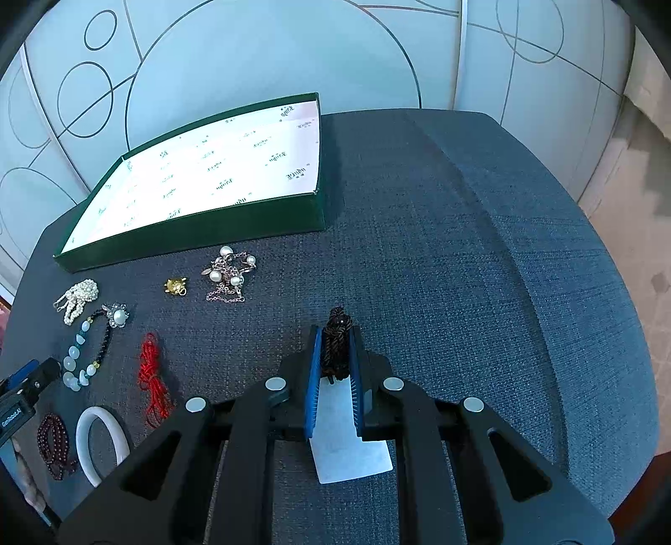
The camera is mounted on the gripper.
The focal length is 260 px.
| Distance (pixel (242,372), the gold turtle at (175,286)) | 8.3 cm |
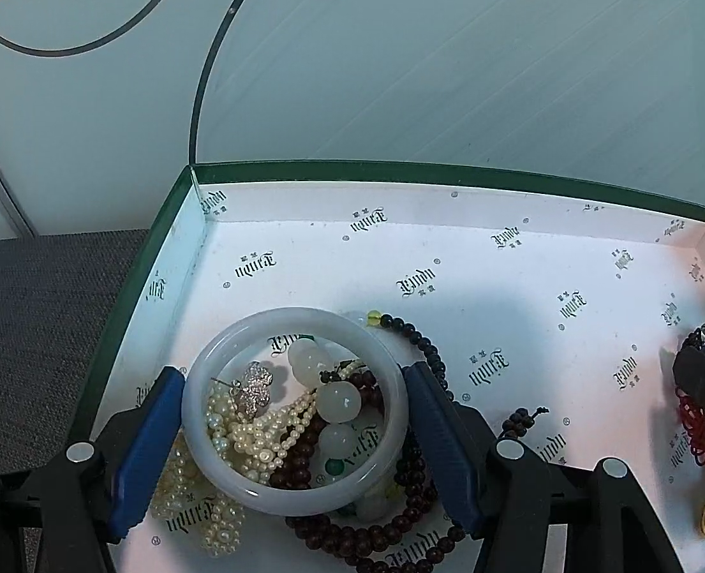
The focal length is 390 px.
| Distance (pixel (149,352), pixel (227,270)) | 5.4 cm |
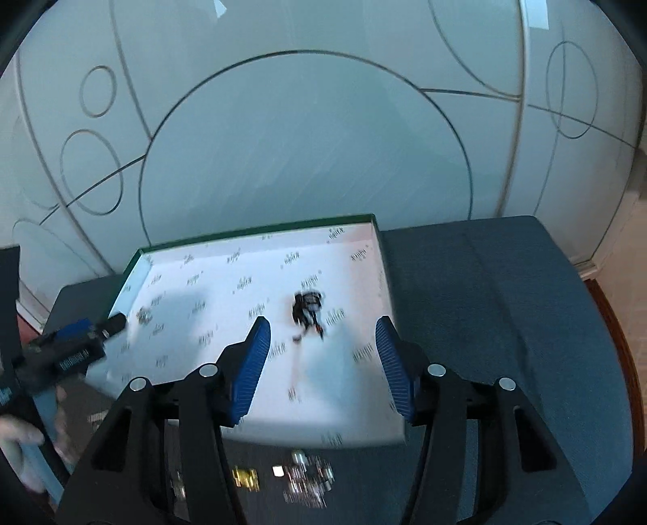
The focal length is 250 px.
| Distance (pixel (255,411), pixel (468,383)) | 16.1 cm |
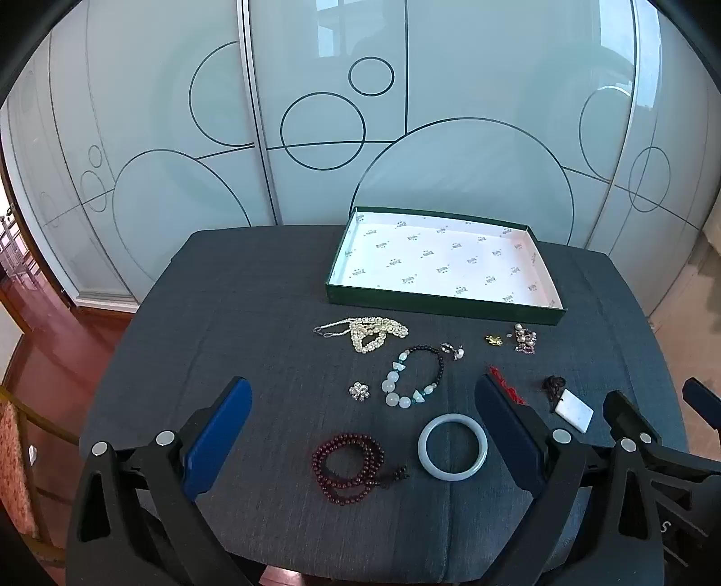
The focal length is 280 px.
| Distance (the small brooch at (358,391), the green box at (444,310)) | 15.0 cm |
